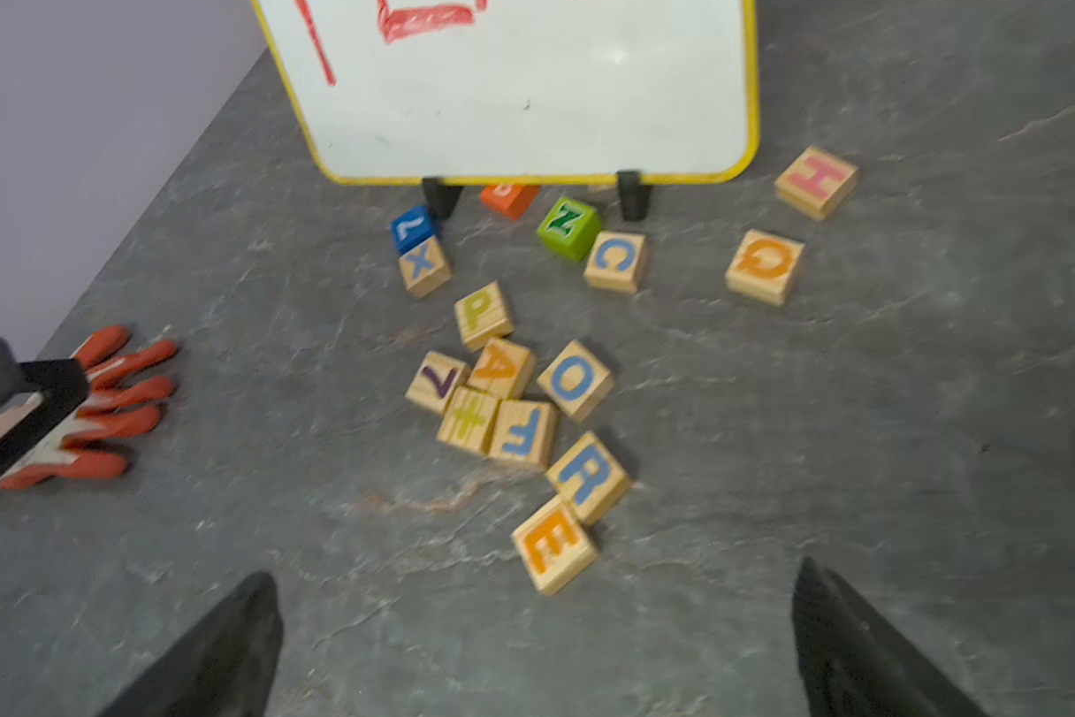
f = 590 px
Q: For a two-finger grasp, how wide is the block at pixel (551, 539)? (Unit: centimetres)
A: 3.2 centimetres
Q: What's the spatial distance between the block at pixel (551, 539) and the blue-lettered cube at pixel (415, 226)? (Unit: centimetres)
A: 22.9 centimetres
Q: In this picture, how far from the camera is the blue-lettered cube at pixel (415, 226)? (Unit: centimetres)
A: 42.9 centimetres
